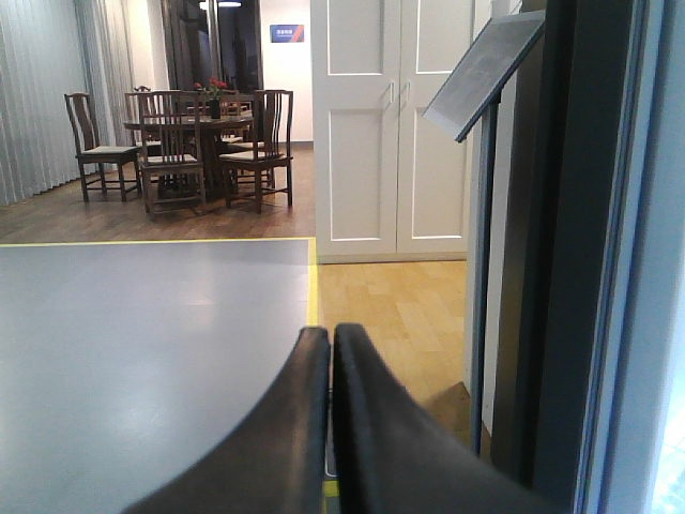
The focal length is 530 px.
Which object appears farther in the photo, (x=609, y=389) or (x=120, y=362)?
(x=120, y=362)

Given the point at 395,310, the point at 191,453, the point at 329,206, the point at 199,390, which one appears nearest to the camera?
the point at 191,453

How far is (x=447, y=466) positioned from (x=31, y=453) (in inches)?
75.27

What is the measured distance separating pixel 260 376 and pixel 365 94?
5.697ft

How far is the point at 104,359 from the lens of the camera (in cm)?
218.6

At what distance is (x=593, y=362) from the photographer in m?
0.392

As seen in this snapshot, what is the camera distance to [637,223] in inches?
14.40

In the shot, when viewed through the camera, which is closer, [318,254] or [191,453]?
[191,453]

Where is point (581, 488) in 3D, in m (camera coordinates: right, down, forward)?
(0.196, 0.200, 0.418)

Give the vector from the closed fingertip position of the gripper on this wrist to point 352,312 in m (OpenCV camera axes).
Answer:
(0.108, 0.356, 2.453)

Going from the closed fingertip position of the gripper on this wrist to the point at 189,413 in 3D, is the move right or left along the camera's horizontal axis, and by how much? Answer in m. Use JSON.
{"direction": "left", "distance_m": 0.472}

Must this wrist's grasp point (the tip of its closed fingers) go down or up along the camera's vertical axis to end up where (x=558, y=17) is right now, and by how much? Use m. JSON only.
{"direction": "up", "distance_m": 0.183}

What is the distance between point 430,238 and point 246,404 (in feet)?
5.834

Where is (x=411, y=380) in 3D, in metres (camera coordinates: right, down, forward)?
(0.300, 0.546, 1.962)

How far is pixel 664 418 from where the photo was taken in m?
0.388

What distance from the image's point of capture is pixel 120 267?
10.943 ft

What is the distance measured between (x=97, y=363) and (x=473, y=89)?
1916mm

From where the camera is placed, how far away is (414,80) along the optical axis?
298.7 centimetres

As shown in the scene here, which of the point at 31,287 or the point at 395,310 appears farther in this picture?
the point at 31,287

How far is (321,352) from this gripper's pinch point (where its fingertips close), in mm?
19

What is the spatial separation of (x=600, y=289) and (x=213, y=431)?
5.084ft

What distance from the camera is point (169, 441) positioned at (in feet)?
5.427

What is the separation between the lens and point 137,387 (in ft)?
6.459

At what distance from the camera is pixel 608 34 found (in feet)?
1.124

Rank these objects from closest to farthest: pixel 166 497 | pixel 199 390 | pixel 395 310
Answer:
pixel 166 497 → pixel 199 390 → pixel 395 310

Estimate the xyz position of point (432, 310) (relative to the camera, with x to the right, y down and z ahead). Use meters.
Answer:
(0.499, 0.376, 2.580)

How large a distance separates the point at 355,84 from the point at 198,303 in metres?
1.487
